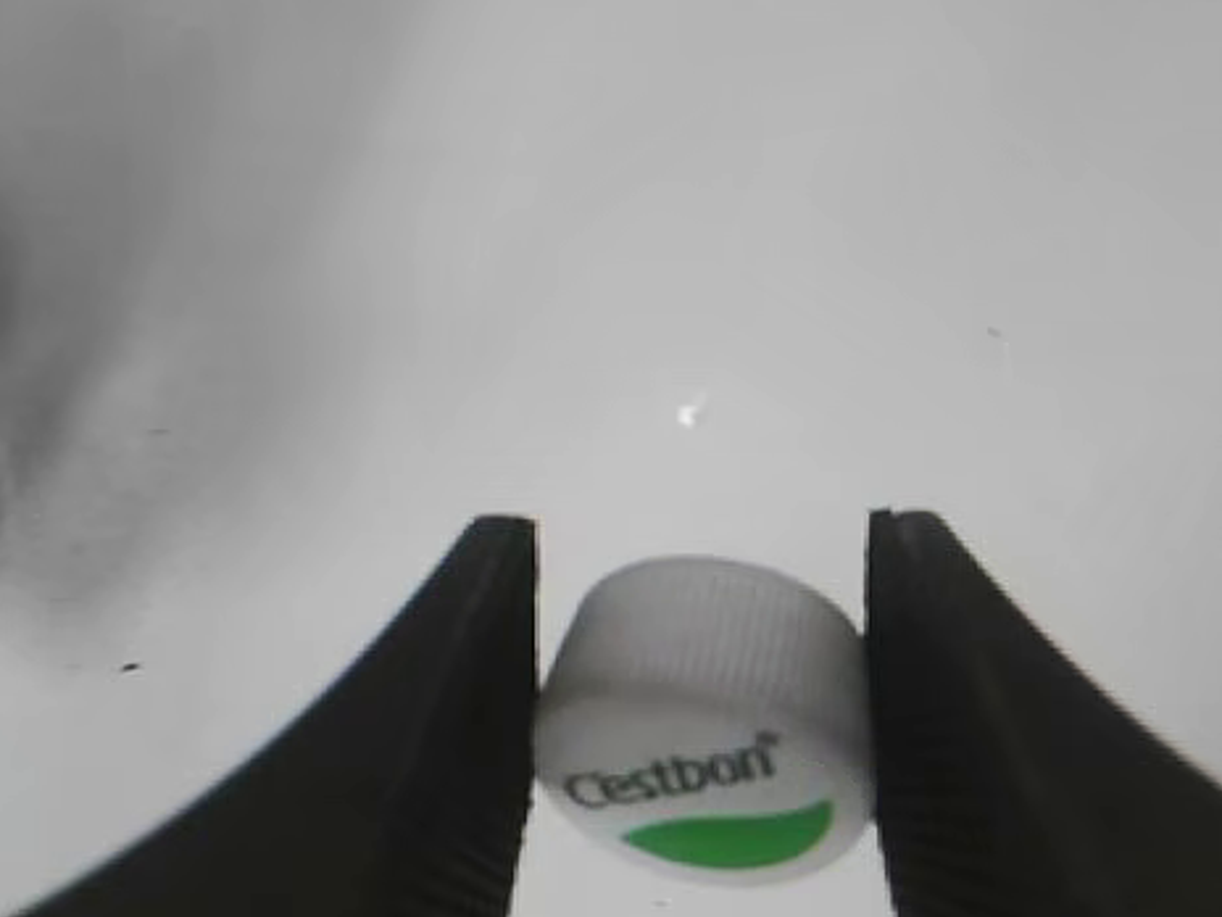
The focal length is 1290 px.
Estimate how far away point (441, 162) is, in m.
0.272
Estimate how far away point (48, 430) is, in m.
0.294
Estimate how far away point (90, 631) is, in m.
0.299
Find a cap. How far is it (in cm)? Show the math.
Position in the image: (707, 718)
Endpoints: (535, 722), (867, 722)
Size in pixels = 867 - 535 = 332 px
Real size ≈ 2.7 cm
Depth = focal length · real size / size in pixels = 1290 · 2.7 / 332 = 10.5 cm
